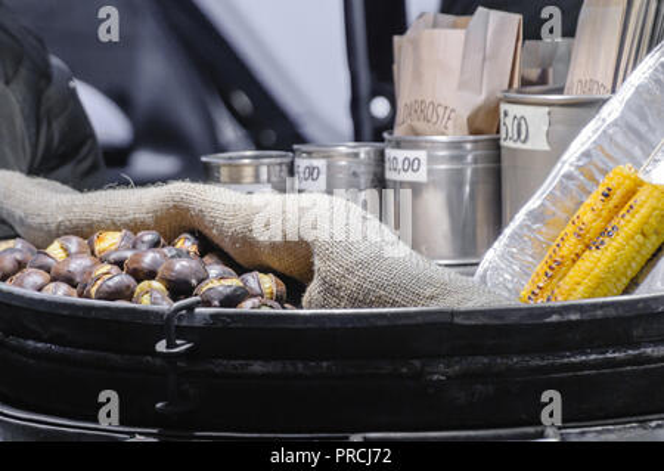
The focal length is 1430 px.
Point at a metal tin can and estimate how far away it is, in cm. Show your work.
Location: (537, 138)
Edge pixels: (503, 225), (561, 89)
Size in the image = √((561 − 503)² + (225 − 89)²) = 148 px
Actual size ≈ 15.0 cm
Distance = focal length × actual size ÷ size in the image = 1430 × 15.0 ÷ 148 = 144.9 cm
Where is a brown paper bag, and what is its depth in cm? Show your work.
Location: (455, 73)
Edge pixels: (396, 133), (512, 14)
Size in the image = √((512 − 396)² + (133 − 14)²) = 166 px
Actual size ≈ 18.3 cm
Distance = focal length × actual size ÷ size in the image = 1430 × 18.3 ÷ 166 = 157.6 cm
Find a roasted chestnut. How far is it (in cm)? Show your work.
Location: (222, 293)
Edge pixels: (195, 293), (248, 291)
Size in the image = √((248 − 195)² + (293 − 291)²) = 53 px
Actual size ≈ 4.4 cm
Distance = focal length × actual size ÷ size in the image = 1430 × 4.4 ÷ 53 = 118.7 cm
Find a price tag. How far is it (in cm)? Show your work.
Location: (524, 127)
Edge pixels: (500, 117), (548, 136)
Size in the image = √((548 − 500)² + (136 − 117)²) = 52 px
Actual size ≈ 5.2 cm
Distance = focal length × actual size ÷ size in the image = 1430 × 5.2 ÷ 52 = 143.0 cm
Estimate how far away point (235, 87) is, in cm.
184.4
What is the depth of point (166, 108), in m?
1.850
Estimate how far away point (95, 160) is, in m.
1.878
